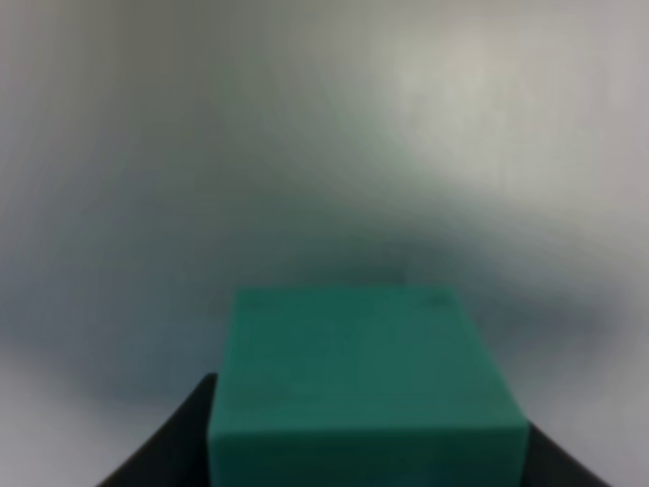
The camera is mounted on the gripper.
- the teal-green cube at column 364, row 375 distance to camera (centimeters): 10.0
